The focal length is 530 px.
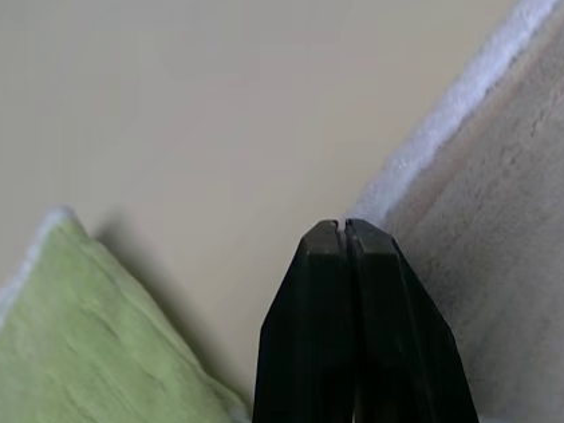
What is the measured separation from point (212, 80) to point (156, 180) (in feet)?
0.201

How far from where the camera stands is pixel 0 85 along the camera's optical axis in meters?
0.364

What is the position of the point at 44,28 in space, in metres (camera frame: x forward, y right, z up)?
(0.366, -0.167, 0.129)

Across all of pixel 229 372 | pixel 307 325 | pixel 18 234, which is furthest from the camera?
pixel 18 234

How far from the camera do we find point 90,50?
336 mm

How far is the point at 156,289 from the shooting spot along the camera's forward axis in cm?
25.3

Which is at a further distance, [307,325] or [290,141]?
[290,141]

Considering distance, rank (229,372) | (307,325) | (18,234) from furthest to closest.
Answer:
1. (18,234)
2. (229,372)
3. (307,325)

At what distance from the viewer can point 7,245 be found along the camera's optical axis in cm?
30.7

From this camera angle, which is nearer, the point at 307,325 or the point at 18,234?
the point at 307,325

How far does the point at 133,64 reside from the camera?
1.028ft

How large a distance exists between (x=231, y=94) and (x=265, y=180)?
5.7 centimetres

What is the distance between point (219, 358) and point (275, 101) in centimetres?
12.4

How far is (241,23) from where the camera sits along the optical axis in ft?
0.943

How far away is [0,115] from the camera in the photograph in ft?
1.156

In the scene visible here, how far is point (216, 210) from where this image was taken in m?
0.253

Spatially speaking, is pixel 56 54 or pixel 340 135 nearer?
pixel 340 135

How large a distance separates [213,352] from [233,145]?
99 millimetres

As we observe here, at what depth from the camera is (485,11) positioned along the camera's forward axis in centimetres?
22.8

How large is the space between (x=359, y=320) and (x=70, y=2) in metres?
0.362

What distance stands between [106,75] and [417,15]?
189 millimetres

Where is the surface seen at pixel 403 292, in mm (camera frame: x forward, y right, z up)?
(88, 20, -13)

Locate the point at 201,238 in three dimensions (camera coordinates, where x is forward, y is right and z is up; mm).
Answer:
(252, -38, -13)
